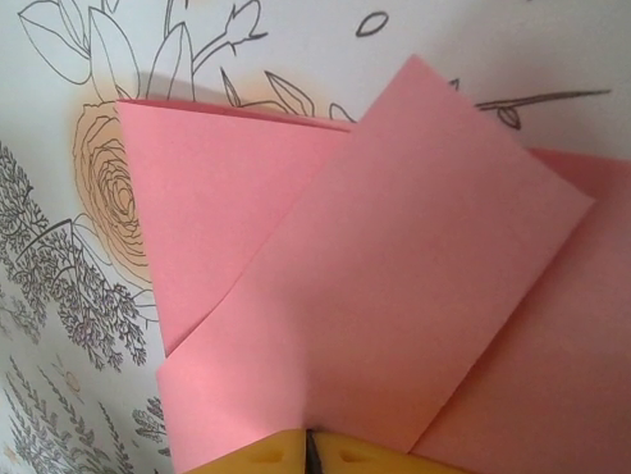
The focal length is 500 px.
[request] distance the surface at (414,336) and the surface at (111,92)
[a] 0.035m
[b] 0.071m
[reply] [b] 0.071m
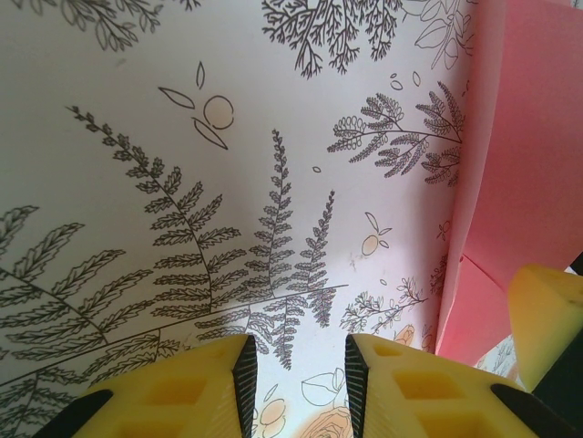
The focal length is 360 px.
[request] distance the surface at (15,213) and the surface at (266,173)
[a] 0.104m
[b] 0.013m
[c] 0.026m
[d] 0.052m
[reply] [d] 0.052m
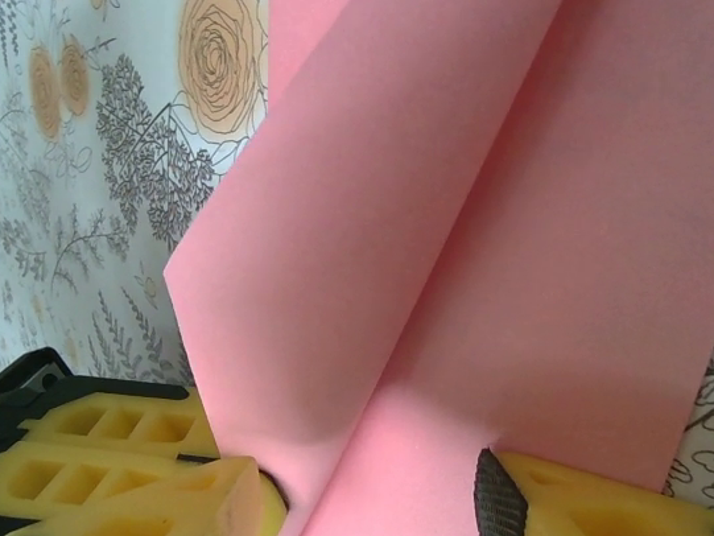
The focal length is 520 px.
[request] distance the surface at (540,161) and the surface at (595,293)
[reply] 0.021m.
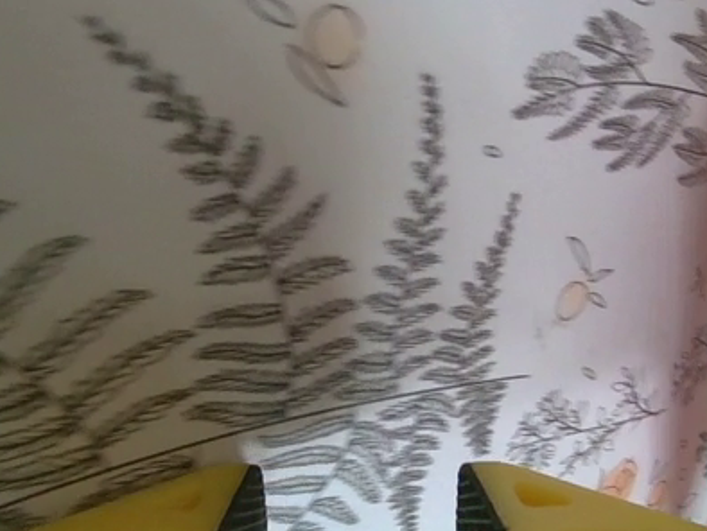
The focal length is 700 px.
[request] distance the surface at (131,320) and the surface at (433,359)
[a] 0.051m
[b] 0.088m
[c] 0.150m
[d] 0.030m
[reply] [a] 0.051m
